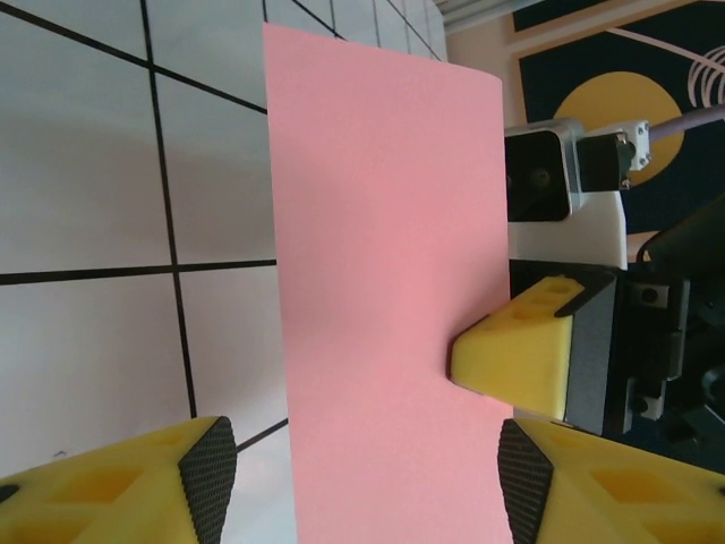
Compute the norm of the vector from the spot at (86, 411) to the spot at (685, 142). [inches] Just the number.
30.8
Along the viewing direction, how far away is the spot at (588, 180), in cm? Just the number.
19.1
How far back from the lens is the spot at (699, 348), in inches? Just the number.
8.8
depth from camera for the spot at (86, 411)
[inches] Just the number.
6.9
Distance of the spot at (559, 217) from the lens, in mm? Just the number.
196
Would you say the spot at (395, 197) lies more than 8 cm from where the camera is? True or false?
True.
